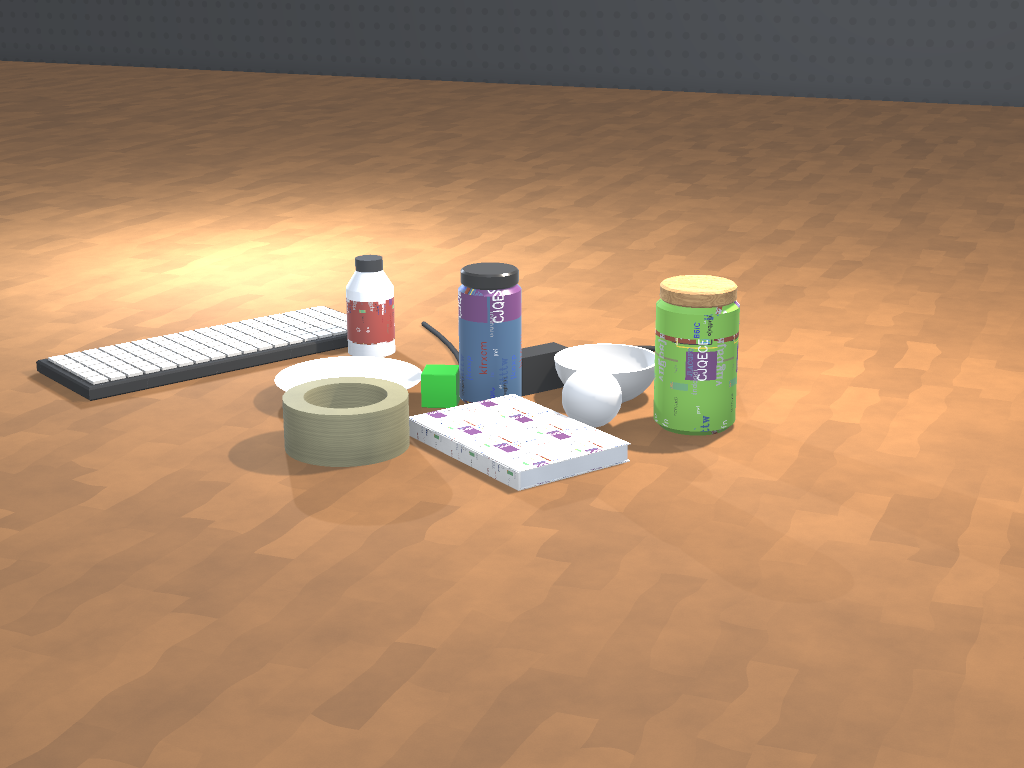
Q1. What's farther from the viewpoint: the jar at column 696, row 354 or the keyboard at column 197, row 353?
Options: the keyboard | the jar
A1. the keyboard

Q2. i need the depth for the bowl at column 611, row 363
Options: 0.7 m | 1.6 m
A2. 1.6 m

Q3. Next, the distance between the keyboard at column 197, row 353 and the bowl at column 611, row 363.
Options: 0.3 m | 0.4 m
A3. 0.4 m

Q4. Estimate depth: pixel column 638, row 103.
Options: 3.8 m | 7.2 m | 13.6 m | 2.0 m
A4. 3.8 m

Q5. Who is nearer to the camera, pixel column 909, row 123 or pixel column 559, row 432?
Options: pixel column 559, row 432 | pixel column 909, row 123
A5. pixel column 559, row 432

Q6. Which is the more distant of pixel column 991, row 109 and pixel column 866, row 186?
Options: pixel column 866, row 186 | pixel column 991, row 109
A6. pixel column 991, row 109

